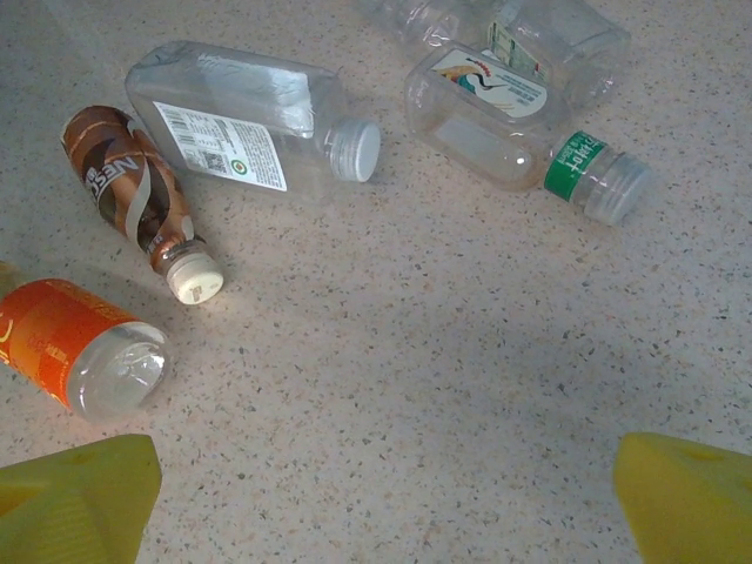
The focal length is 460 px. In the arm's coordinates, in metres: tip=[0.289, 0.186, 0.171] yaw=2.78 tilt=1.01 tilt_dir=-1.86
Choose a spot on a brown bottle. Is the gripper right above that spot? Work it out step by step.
Brown bottle: at (128, 186)
Going straight down, the gripper lands at: (423, 519)
Error right in the image ≈ -0.176 m
Error up in the image ≈ 0.190 m
Image right, in the arm's axes = (cos(yaw), sin(yaw)) = (cos(2.78), sin(2.78)) = (-0.935, 0.354)
Image up, in the arm's axes = (-sin(yaw), cos(yaw)) = (-0.354, -0.935)
Move = error right * image right + error up * image up = -0.176 * (-0.935, 0.354) + 0.190 * (-0.354, -0.935) = (0.097, -0.240) m
New position = tip + move = (0.289, 0.186) + (0.097, -0.240) = (0.386, -0.054) m
Distance to move = sqrt(0.097^2 + (-0.240)^2) = 0.259 m
Lined up (within 0.02 m)? 0.259 >= 0.02, so no
